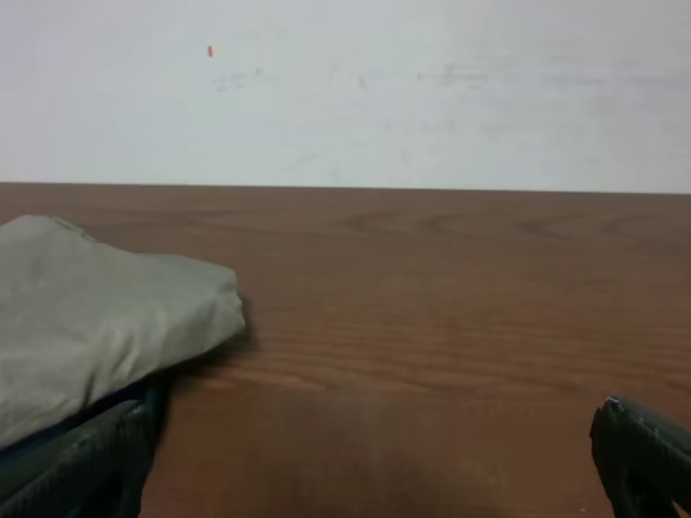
1. How distant is the fabric @ (52, 315) from the gripper fingertips?
That's about 25.6cm.
